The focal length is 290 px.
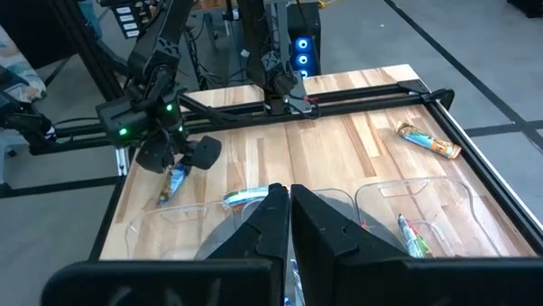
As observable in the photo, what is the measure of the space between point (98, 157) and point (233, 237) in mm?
2249

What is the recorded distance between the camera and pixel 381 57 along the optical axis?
2.505m

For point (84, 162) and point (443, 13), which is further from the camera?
point (443, 13)

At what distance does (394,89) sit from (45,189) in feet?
6.808

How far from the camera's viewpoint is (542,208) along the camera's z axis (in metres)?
1.415

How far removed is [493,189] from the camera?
543mm

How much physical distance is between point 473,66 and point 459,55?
17.8cm

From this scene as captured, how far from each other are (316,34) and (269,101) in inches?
56.00

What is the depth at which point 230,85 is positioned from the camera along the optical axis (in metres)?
2.053

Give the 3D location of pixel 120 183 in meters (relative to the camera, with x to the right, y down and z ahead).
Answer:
(-0.337, 0.068, 0.649)

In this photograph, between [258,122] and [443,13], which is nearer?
[258,122]

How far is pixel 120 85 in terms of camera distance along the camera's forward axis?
2.115ft

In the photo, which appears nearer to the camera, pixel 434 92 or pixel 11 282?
pixel 434 92

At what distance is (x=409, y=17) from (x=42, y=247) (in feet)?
11.664

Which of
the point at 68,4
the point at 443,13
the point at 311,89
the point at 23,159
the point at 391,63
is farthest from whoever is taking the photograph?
the point at 443,13

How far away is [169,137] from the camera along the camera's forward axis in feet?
1.717

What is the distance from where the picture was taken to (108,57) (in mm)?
581

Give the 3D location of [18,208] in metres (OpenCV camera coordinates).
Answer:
(-1.523, 0.332, 1.728)

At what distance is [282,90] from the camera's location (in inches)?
26.25

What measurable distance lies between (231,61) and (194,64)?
622mm

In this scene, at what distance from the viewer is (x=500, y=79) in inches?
84.31

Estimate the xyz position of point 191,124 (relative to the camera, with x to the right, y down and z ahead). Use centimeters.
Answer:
(-20.4, -7.4, 74.8)

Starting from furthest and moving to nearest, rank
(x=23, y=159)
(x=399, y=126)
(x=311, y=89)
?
(x=23, y=159)
(x=311, y=89)
(x=399, y=126)
